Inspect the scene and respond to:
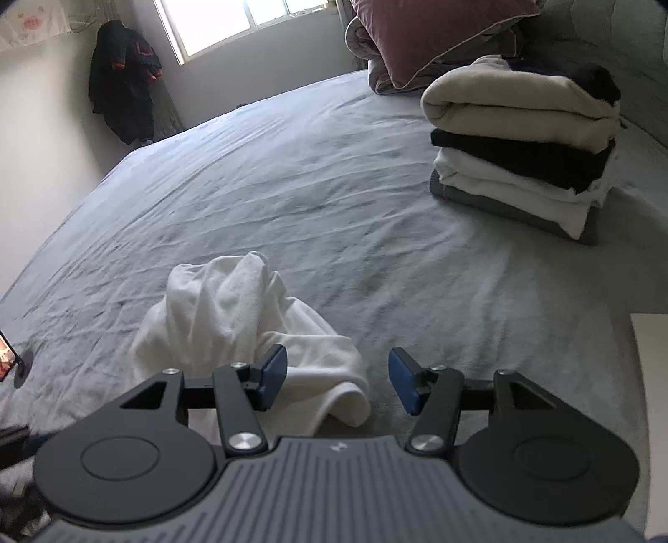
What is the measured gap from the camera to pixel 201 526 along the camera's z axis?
0.034 m

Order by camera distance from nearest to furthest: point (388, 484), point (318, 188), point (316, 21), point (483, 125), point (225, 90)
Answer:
point (388, 484), point (483, 125), point (318, 188), point (316, 21), point (225, 90)

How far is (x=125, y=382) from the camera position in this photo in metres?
0.250

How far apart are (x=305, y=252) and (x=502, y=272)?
0.191 metres

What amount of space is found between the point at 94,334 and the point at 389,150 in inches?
20.00

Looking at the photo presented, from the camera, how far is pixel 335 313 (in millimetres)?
247

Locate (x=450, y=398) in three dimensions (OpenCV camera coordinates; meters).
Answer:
(0.031, 0.033, 0.076)

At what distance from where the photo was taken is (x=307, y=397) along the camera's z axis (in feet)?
0.499

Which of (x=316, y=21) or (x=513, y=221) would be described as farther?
(x=316, y=21)

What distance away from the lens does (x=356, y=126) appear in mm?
568

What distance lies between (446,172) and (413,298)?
0.487ft

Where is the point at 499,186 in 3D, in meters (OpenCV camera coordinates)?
(0.152, -0.085, 0.254)

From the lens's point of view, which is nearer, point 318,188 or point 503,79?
point 503,79

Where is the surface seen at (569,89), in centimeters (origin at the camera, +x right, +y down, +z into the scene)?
(16.9, -13.7, 14.6)

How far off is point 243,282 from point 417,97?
2.148 ft

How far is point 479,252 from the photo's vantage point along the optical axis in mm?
253

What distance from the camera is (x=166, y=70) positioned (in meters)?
1.874

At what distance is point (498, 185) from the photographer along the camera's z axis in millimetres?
255

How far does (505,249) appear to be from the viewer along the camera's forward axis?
24.5cm

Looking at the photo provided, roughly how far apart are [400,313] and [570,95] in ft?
0.714

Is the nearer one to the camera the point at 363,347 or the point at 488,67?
the point at 363,347

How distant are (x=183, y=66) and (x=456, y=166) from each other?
2654 mm

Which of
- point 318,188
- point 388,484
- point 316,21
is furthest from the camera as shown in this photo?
point 316,21
